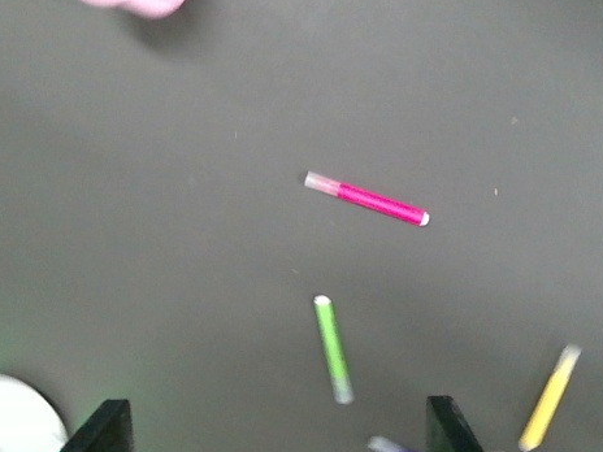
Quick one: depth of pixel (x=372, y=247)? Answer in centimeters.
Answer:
53.9 cm
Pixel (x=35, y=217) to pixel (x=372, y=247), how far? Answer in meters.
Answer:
0.384 m
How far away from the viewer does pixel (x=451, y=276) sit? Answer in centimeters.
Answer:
53.5 cm
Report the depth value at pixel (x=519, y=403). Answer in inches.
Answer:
22.1 in
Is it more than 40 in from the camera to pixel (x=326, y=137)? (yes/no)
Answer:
no
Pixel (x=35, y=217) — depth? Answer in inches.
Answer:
22.9 in
